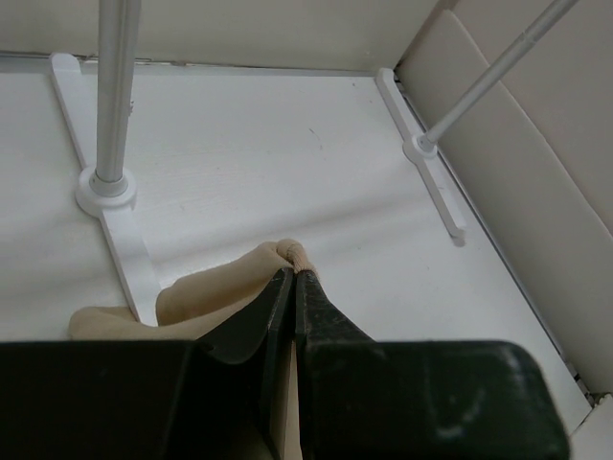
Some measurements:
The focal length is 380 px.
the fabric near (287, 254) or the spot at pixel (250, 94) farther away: the spot at pixel (250, 94)
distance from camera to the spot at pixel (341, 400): 3.1cm
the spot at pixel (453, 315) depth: 56.0cm
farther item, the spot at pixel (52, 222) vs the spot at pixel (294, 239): the spot at pixel (294, 239)
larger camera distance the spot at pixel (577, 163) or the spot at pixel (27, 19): the spot at pixel (577, 163)
